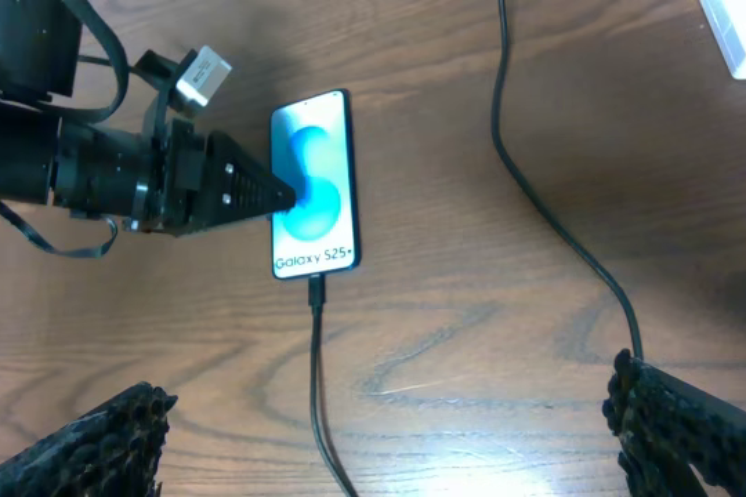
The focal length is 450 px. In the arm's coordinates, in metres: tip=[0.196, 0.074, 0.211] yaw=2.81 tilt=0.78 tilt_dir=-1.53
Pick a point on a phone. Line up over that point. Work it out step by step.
Phone: pixel (317, 249)
Where the gripper would land: (486, 390)
Offset right in the image: about -0.123 m
Offset up in the image: about 0.106 m
Image right, in the arm's axes = (cos(yaw), sin(yaw)) = (cos(2.81), sin(2.81)) = (-0.946, 0.326)
Image up, in the arm's axes = (-sin(yaw), cos(yaw)) = (-0.326, -0.946)
Move = offset right * image right + offset up * image up = -0.123 * (-0.946, 0.326) + 0.106 * (-0.326, -0.946) = (0.082, -0.140) m
Goal = tip + move = (0.196, 0.074) + (0.082, -0.140) = (0.278, -0.066) m
Length of the move = sqrt(0.082^2 + (-0.140)^2) = 0.162 m
Already lined up (within 0.02 m)? 0.162 >= 0.02, so no
